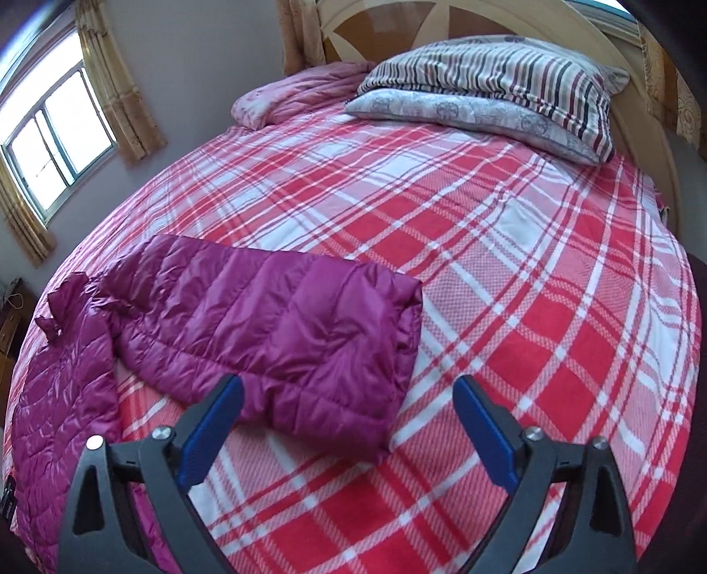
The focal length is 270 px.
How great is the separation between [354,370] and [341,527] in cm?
8.8

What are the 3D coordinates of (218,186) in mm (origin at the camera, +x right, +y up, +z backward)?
(-245, 222, -445)

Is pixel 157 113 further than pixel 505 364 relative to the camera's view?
Yes

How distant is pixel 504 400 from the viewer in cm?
12.0

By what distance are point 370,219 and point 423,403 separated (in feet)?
0.55

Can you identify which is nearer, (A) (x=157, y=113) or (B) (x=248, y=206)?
(B) (x=248, y=206)

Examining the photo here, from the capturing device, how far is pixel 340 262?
17.6 centimetres

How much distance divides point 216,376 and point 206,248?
143mm

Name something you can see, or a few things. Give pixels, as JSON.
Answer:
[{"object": "small dark tag", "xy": [6, 498]}]

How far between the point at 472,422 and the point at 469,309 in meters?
0.09

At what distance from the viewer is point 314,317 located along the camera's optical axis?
15.0cm

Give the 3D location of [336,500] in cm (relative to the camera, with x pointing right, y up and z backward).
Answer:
(-0.5, -10.6, -11.6)

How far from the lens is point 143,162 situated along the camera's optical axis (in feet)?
4.61

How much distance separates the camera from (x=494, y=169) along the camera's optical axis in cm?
24.8

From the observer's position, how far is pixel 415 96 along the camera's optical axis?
375 mm

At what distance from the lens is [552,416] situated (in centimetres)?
10.0

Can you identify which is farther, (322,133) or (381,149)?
(322,133)

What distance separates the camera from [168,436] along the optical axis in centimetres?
6.3
